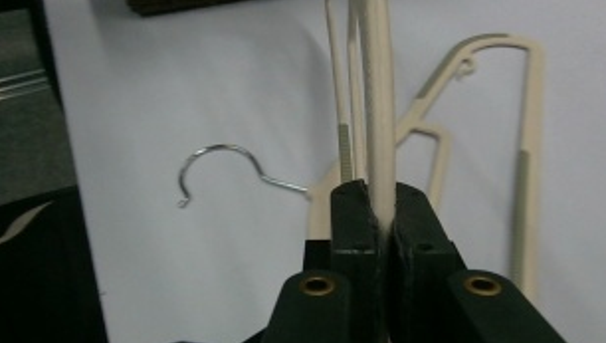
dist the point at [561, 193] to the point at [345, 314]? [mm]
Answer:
245 millimetres
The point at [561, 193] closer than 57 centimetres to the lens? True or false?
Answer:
True
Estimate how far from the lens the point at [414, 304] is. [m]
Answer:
Roughly 0.075 metres from the viewpoint.
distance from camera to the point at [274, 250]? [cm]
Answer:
It's roughly 23.1 centimetres from the lens.
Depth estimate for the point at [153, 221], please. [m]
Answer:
About 0.244 metres from the camera.
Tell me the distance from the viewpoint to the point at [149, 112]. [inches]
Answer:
I'd estimate 11.7 inches.
